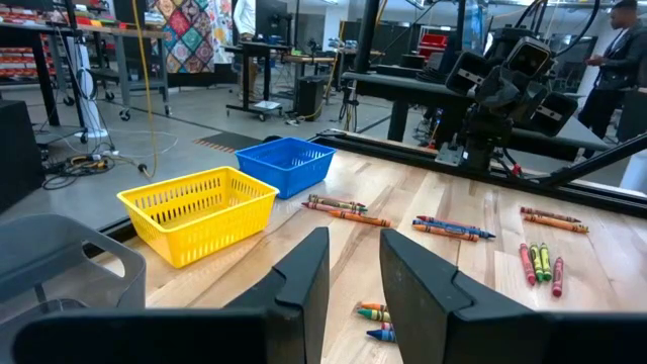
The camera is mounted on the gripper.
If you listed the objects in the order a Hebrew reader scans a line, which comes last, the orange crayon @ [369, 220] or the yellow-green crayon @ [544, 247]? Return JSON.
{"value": "the orange crayon"}
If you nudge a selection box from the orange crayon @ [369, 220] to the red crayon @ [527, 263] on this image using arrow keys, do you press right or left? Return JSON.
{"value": "right"}
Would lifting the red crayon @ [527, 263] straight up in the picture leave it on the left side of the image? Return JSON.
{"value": "no"}
